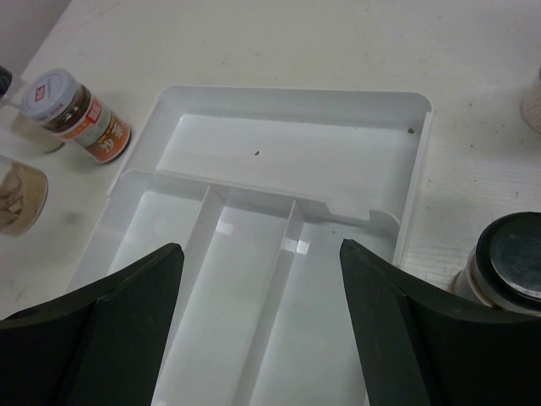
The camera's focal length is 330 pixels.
Is the dark-capped jar at (x=509, y=263) at a distance of less than 0.041m from the tips of the gripper fingers? Answer yes or no. no
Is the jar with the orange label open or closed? It is closed with a lid.
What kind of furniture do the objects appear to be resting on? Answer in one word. Table
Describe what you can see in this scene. A white tray divided into compartments sits on a pale surface, with a few tiny dark specks in it. Jars and other containers stand around it, including one with an orange label on the left and one with a black lid on the right. Two dark gripper fingers reach in from the bottom of the view.
